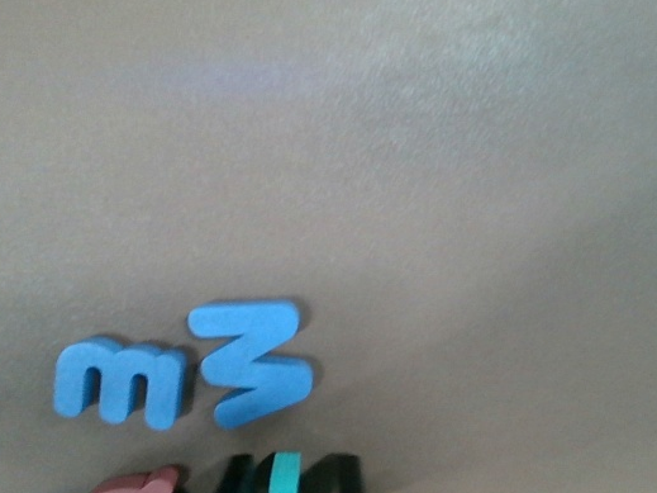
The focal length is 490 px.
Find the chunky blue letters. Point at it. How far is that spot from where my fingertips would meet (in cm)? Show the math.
Where the fingertips would meet: pixel (295, 479), depth ≈ 16.4 cm
Chunky blue letters: pixel (165, 384), depth ≈ 14.7 cm
Forward = object depth - fingertip depth = 14.7 - 16.4 = -1.7 cm
Right of the fingertips ≈ -3.8 cm
Down from the fingertips ≈ -3.5 cm
Straight-line distance = √(forward² + right² + down²) = √((-1.7)² + (-3.8)² + (-3.5)²) = 5.4 cm
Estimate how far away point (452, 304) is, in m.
0.154
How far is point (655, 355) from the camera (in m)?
0.160
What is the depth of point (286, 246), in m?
0.149
